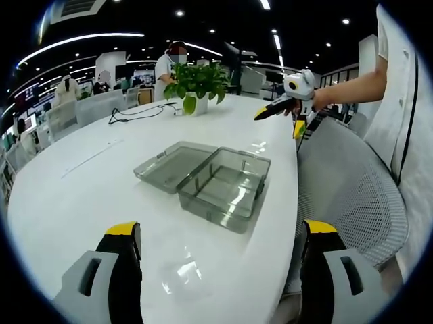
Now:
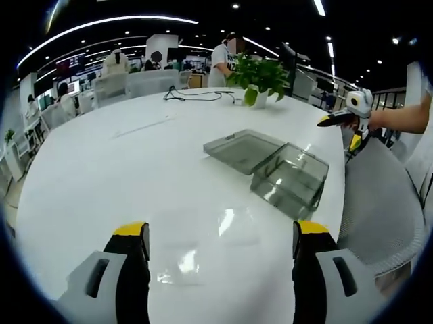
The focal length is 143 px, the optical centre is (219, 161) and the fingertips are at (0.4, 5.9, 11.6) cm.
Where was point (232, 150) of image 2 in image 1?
[165, 168]
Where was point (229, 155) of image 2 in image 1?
[159, 175]
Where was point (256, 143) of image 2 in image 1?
[190, 154]
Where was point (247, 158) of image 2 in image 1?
[173, 176]
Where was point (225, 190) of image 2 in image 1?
[157, 214]
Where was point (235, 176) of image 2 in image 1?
[166, 197]
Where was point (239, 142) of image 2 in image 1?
[174, 157]
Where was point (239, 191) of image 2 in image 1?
[170, 212]
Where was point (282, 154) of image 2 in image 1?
[216, 160]
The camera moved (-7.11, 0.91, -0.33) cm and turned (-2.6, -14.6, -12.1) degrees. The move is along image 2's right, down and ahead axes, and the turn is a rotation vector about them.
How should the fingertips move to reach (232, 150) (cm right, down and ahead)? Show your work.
In image 1: (165, 168)
Lens distortion: too large to triangulate
Depth ≈ 29.6 cm
Right of the camera ≈ 2.6 cm
Down from the camera ≈ -2.4 cm
Offset = (right, down, depth) − fingertips = (2.6, -2.4, 29.6) − (0.4, 5.9, 11.6) = (2.2, -8.3, 18.0) cm
Between the fingers? no
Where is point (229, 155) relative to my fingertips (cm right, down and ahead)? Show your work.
In image 1: (159, 175)
Lens distortion: too large to triangulate
Depth ≈ 27.6 cm
Right of the camera = (x − centre x) × depth / focal length = (229 − 219) × 27.6 / 143 = 1.9 cm
Down from the camera = (y − centre y) × depth / focal length = (155 − 161) × 27.6 / 143 = -1.2 cm
Offset = (right, down, depth) − fingertips = (1.9, -1.2, 27.6) − (0.4, 5.9, 11.6) = (1.5, -7.1, 16.0) cm
Between the fingers? no
